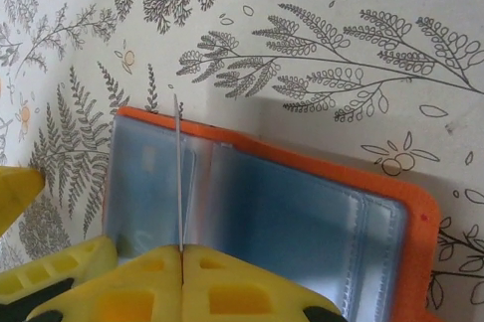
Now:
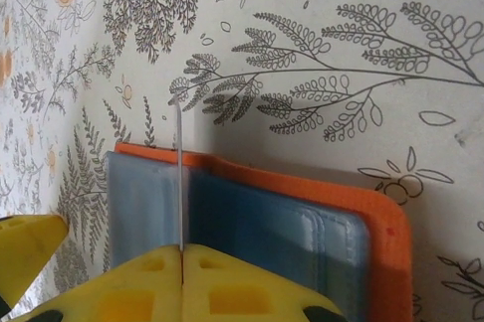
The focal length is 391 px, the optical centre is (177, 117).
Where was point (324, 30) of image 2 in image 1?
[346, 28]
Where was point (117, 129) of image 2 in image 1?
[112, 92]
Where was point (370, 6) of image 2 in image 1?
[391, 15]
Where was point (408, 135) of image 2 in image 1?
[408, 122]
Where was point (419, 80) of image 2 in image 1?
[423, 80]
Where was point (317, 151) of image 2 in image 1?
[326, 129]
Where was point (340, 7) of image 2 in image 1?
[363, 11]
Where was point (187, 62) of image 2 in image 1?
[202, 37]
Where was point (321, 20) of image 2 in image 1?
[344, 19]
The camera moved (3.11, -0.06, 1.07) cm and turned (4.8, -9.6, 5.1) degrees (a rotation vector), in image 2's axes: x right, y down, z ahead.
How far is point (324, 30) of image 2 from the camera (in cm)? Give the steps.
Match in image 1: (346, 28)
Lens distortion: small
Without the rotation = (346, 28) rotated by (-4.8, 9.6, -5.1) degrees = (418, 37)
Shift in x = 418 - 324 = 94 px
Pixels from centre = 418 - 177 = 241 px
Depth = (focal length × move right - pixels from centre × move ahead) / shift = (391 × 3.11 - 241 × 1.07) / 94 = (1216.01 - 257.87) / 94 = 958.14 / 94 = 10.2 cm
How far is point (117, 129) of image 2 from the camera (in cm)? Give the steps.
Match in image 1: (112, 92)
Lens distortion: small
Without the rotation = (112, 92) rotated by (-4.8, 9.6, -5.1) degrees = (178, 128)
Shift in x = 178 - 117 = 61 px
Pixels from centre = 178 - 177 = 1 px
Depth = (focal length × move right - pixels from centre × move ahead) / shift = (391 × 3.11 - 1 × 1.07) / 61 = (1216.01 - 1.07) / 61 = 1214.94 / 61 = 19.9 cm
